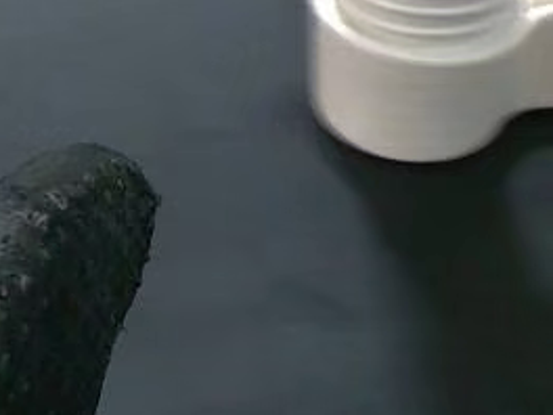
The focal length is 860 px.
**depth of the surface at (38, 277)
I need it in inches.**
3.0 in

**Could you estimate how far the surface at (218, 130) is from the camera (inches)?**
8.2 in

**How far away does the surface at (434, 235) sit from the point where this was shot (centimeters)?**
18.5 cm

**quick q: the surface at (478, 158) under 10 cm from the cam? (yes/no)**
no

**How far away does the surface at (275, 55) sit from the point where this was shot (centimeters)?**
22.8 cm

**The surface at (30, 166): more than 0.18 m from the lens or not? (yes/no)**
no

